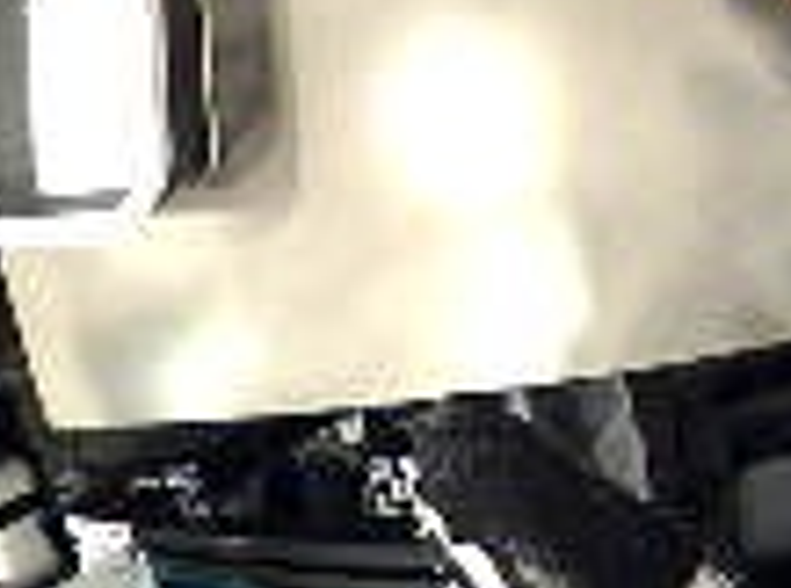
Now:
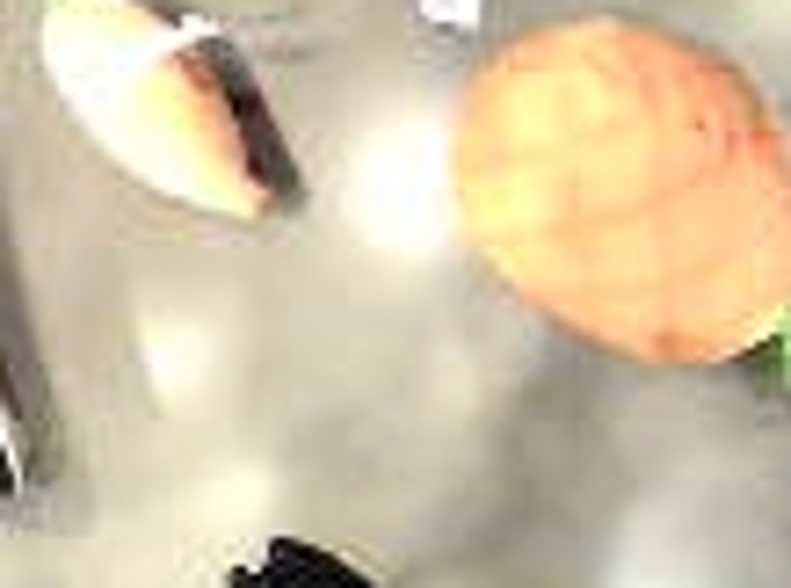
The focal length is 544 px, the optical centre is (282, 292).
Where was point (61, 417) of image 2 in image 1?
[283, 108]
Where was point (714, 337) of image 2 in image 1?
out of view
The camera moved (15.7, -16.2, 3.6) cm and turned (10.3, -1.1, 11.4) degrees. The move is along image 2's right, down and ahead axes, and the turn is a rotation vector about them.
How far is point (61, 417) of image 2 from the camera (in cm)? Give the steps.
Same point in image 1: (283, 108)
Lens distortion: too large to triangulate
Depth ≈ 39.5 cm
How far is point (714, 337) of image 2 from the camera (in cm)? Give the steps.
Same point in image 1: out of view, so can't triangulate
Depth ≈ 11.3 cm
